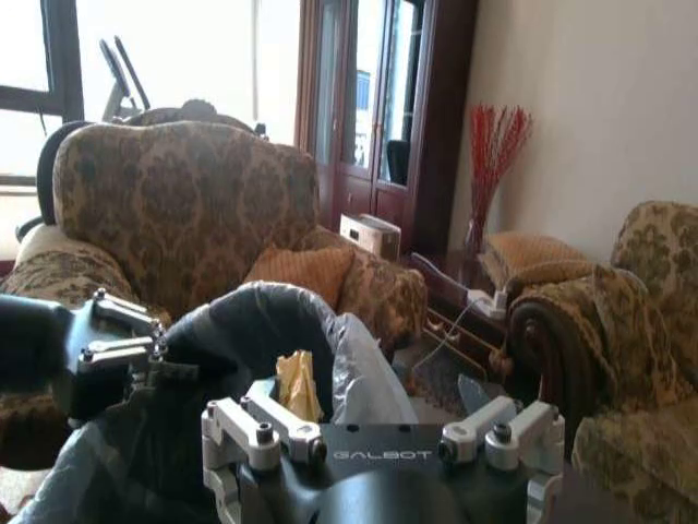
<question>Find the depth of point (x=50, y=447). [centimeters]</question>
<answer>Somewhere near 68.9 cm.</answer>
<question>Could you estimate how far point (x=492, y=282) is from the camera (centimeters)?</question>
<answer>It's 193.9 cm away.</answer>
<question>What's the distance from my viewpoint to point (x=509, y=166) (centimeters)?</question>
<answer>The camera is 236.5 cm from point (x=509, y=166).</answer>
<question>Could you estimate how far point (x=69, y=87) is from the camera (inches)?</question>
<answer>Around 103.4 in.</answer>
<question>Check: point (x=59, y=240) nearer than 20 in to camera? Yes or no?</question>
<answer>no</answer>
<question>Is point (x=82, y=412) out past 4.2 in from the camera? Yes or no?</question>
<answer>yes</answer>
